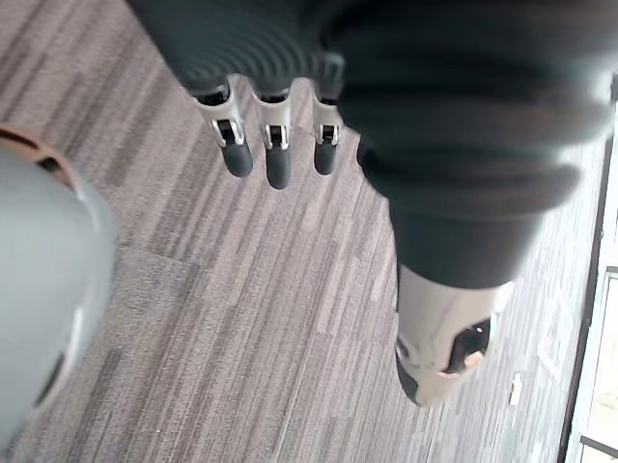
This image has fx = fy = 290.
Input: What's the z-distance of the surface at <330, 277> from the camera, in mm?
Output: 784 mm
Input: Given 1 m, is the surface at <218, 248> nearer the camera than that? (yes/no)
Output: yes
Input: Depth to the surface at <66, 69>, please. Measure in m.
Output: 0.446 m
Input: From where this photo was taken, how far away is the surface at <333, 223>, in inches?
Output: 30.8 in
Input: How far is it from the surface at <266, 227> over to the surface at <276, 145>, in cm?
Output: 48.8 cm
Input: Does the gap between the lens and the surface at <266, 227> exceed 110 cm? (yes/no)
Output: no
